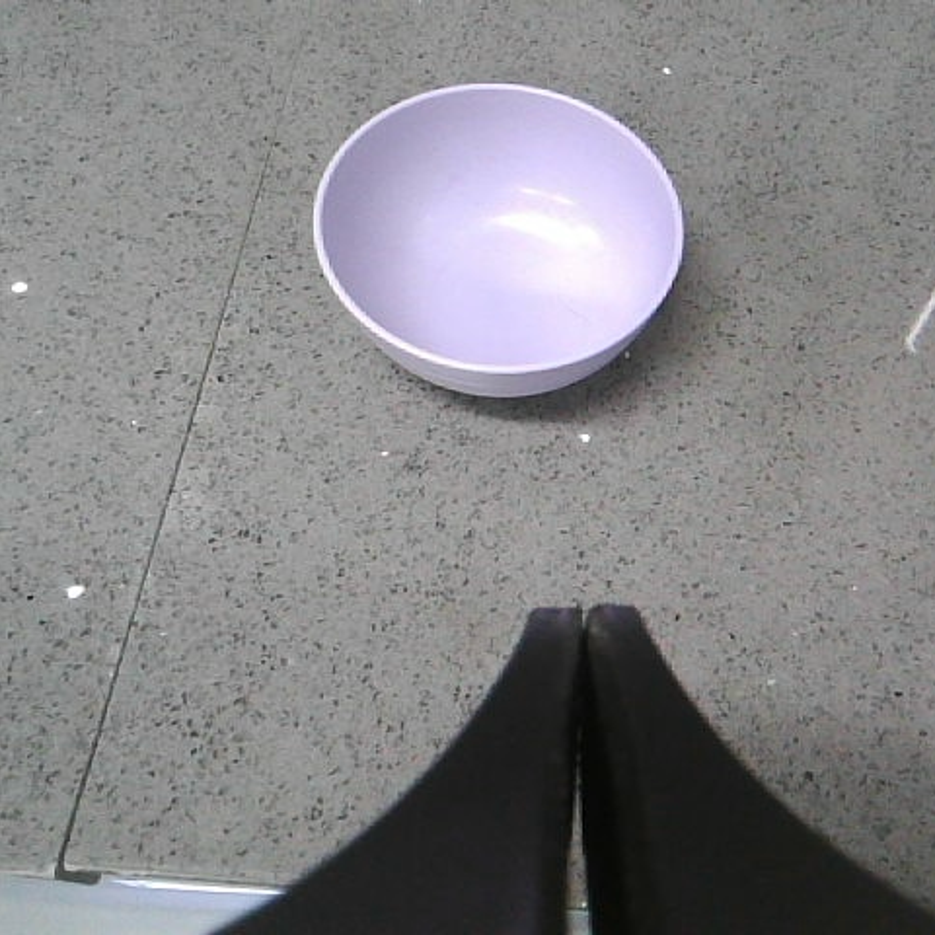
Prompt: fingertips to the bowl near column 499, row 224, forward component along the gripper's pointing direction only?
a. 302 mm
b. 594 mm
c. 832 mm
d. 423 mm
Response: a

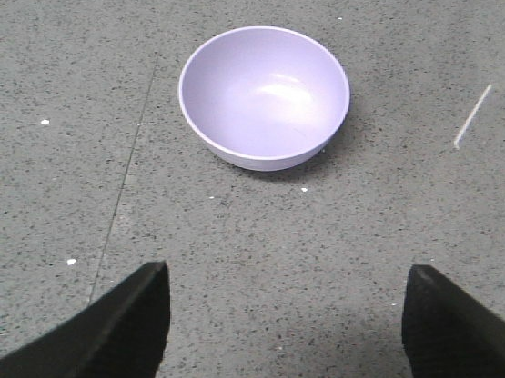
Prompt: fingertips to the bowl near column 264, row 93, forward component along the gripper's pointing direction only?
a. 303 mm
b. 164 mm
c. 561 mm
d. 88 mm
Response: a

